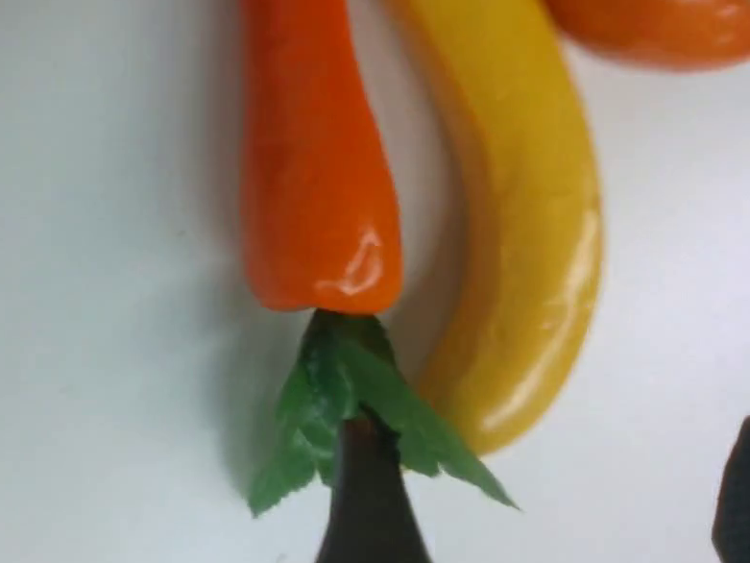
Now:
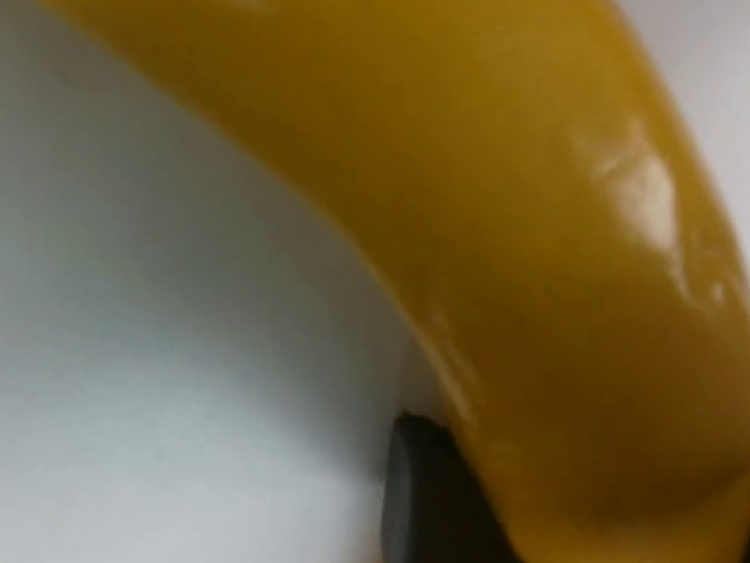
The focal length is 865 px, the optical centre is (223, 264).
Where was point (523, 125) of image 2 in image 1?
[491, 245]
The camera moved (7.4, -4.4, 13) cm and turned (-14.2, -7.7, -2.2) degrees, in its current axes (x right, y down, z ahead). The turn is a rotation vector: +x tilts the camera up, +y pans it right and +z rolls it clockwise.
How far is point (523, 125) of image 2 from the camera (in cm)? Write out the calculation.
In image 1: (491, 245)
Lens distortion: small
Without the rotation = (491, 245) rotated by (14.2, 7.7, 2.2) degrees = (643, 31)
Shift in x = 643 − 523 = 120 px
Pixels from centre = 643 − 223 = 420 px
Depth = (focal length × move right − pixels from centre × move ahead) ÷ shift = (865 × 7.4 − 420 × 13) ÷ 120 = (6401 − 5460) ÷ 120 = 941 ÷ 120 = 7.8 cm
